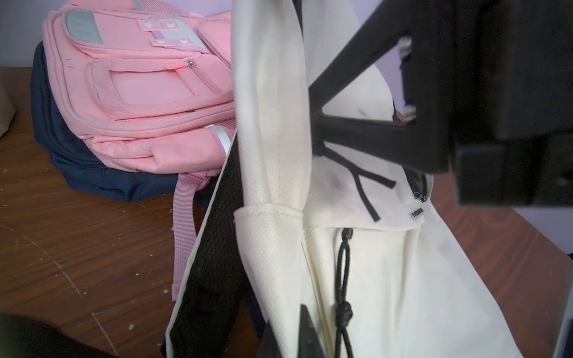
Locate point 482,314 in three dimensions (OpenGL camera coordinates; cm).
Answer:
(24.9, -15.8, -25.3)

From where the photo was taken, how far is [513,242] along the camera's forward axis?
1.197ft

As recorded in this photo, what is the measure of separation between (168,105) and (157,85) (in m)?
0.042

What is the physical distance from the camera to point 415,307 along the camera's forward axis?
21.9 cm

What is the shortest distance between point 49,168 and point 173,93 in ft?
0.532

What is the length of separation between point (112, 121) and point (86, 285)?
0.143 m

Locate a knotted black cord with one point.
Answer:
(342, 310)

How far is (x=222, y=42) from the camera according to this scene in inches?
11.98

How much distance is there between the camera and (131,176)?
21.6 cm

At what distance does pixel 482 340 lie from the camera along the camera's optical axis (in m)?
0.235

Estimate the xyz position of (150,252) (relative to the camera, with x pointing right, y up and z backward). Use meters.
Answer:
(-0.141, -0.069, -0.208)

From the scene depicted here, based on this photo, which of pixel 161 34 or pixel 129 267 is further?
pixel 161 34

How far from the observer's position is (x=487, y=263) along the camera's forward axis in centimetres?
31.8

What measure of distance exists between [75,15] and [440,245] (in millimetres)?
578

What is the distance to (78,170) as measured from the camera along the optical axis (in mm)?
211

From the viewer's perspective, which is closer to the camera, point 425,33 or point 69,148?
point 425,33

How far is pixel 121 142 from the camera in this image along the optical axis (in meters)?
0.193

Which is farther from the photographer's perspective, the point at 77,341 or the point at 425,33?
the point at 77,341
